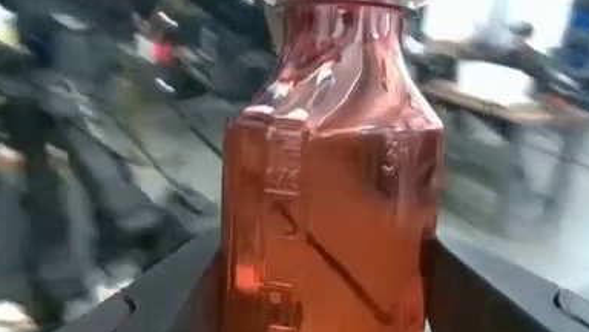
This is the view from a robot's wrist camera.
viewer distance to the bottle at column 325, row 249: 0.088 m
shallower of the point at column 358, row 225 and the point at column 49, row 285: the point at column 358, row 225
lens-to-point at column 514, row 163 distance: 3.434 m
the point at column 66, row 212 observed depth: 0.691 m
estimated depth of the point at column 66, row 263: 0.706 m
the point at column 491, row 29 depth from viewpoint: 3.881 m
